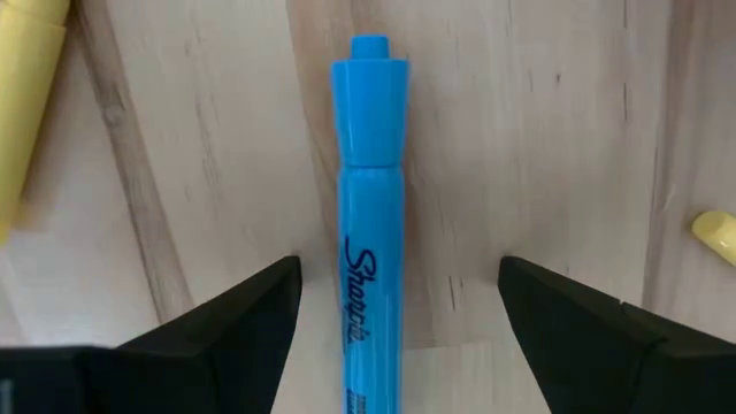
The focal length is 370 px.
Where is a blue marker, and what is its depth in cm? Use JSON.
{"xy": [372, 75], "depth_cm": 8.1}
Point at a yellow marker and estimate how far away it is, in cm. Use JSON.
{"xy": [21, 114], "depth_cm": 9.1}
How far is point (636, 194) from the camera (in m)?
0.10
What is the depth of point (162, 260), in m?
0.11
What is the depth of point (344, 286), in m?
0.10
